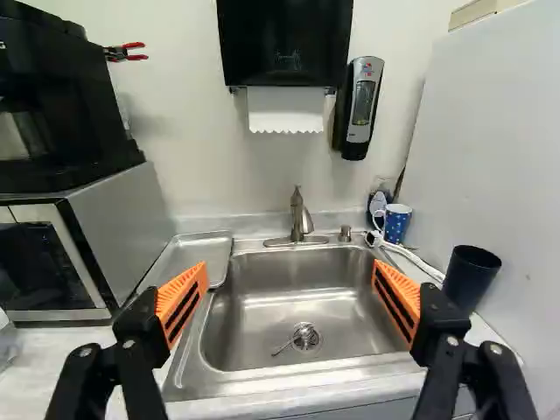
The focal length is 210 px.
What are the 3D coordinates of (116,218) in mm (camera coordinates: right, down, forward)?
(-418, 0, 505)

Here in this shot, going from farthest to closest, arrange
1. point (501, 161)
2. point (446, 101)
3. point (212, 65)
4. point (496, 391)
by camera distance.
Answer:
point (212, 65) > point (446, 101) > point (501, 161) > point (496, 391)

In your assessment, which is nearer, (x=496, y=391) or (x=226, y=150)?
(x=496, y=391)

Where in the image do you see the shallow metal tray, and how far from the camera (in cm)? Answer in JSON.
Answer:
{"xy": [200, 255], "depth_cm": 76.2}

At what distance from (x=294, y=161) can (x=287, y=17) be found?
16.47 inches

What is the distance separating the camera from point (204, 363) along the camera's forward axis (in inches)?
16.52

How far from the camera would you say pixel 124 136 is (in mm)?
575

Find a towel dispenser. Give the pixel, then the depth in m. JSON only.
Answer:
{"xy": [284, 39], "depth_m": 0.455}

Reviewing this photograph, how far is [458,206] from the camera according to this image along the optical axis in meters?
0.56

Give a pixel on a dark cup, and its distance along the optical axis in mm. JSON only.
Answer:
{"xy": [470, 276], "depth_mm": 444}

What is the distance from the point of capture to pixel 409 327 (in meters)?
0.12

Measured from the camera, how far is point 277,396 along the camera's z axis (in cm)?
37.1

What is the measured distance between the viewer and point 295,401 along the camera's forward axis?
0.37 metres

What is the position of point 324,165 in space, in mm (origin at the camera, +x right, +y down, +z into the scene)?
(141, -205, 818)

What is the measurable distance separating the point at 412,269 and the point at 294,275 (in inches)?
15.98

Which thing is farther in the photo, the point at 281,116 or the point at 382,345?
the point at 382,345

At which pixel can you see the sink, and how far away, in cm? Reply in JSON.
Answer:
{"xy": [302, 297], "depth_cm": 81.8}

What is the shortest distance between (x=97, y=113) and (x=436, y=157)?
0.92 metres

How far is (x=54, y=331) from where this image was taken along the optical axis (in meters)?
0.47

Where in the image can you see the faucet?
(299,217)

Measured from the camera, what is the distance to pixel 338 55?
18.96 inches

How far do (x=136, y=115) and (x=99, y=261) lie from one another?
1.599 ft
